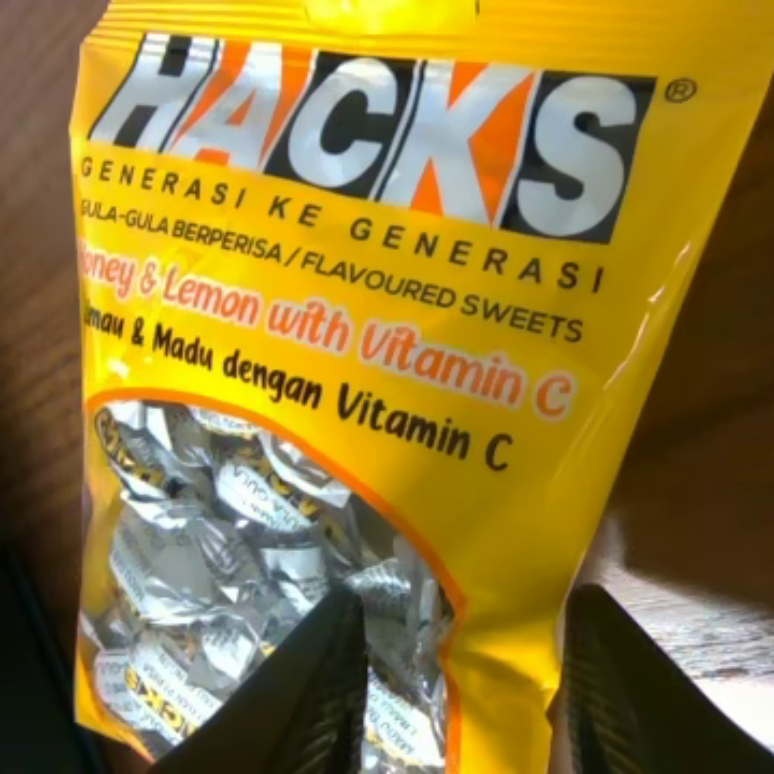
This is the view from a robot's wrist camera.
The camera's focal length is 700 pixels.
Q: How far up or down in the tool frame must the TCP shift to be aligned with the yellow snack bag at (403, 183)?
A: 58 millimetres up
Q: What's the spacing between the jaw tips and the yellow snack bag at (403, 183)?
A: approx 61 millimetres
